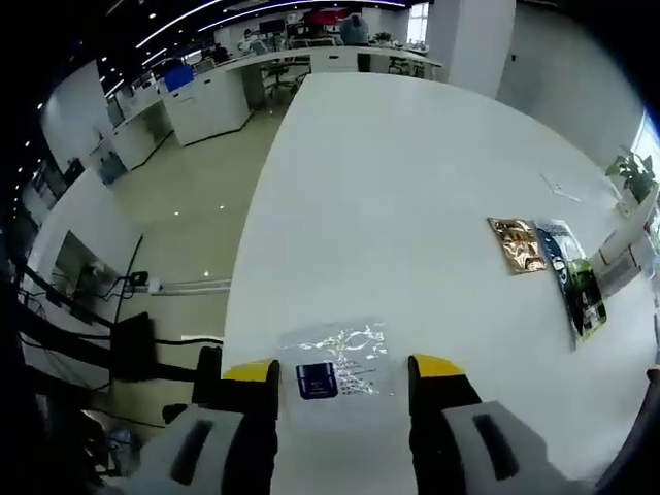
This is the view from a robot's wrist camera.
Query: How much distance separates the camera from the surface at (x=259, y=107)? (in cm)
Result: 210.4 centimeters
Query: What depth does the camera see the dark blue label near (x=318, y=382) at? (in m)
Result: 0.116 meters
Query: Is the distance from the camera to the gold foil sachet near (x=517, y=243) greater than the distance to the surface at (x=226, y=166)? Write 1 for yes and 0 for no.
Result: 0
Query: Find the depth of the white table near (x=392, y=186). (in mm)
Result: 199 millimeters
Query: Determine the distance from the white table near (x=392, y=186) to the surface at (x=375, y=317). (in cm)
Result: 12.8 centimeters
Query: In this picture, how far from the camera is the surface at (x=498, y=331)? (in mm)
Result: 125 millimeters
